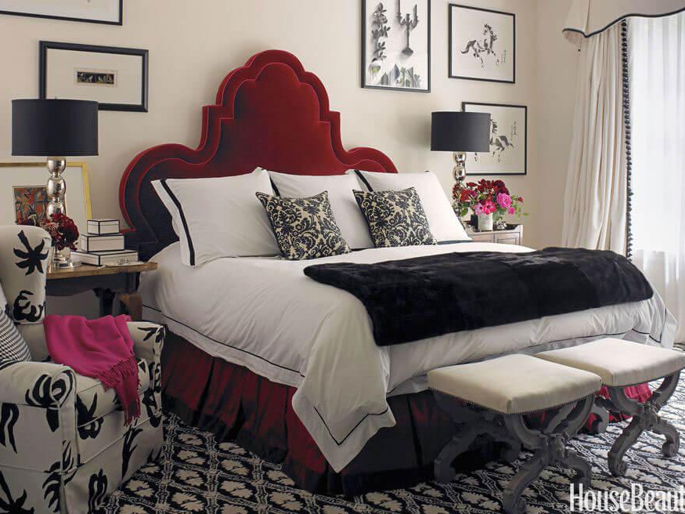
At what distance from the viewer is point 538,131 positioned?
603 cm

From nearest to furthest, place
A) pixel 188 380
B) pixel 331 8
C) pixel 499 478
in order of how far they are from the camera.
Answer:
1. pixel 499 478
2. pixel 188 380
3. pixel 331 8

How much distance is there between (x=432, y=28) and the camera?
17.5 feet

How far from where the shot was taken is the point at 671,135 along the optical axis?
500 centimetres

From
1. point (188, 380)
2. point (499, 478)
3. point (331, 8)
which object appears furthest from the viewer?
point (331, 8)

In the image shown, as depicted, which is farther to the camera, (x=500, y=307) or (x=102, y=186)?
(x=102, y=186)

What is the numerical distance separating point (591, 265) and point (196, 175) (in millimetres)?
2335

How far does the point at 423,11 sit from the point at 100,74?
2471 mm

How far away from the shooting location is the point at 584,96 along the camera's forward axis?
5.43 meters

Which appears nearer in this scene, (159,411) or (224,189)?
(159,411)

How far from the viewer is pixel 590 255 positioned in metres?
3.42

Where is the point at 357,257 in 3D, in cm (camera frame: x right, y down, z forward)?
(7, 0, 353)

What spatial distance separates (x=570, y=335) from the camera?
3090 mm

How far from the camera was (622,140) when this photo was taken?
5236 mm

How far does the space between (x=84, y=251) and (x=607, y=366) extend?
2.54 m

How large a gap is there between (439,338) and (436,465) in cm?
48

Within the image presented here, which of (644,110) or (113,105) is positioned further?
(644,110)

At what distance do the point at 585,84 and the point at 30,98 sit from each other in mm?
3940

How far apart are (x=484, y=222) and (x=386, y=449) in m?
2.76

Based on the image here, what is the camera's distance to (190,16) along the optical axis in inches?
168

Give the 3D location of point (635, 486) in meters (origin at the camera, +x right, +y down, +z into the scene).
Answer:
(1.11, 0.87, 2.66)

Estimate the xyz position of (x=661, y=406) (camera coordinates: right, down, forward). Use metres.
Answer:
(1.31, 0.61, 2.89)

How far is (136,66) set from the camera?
4094 millimetres
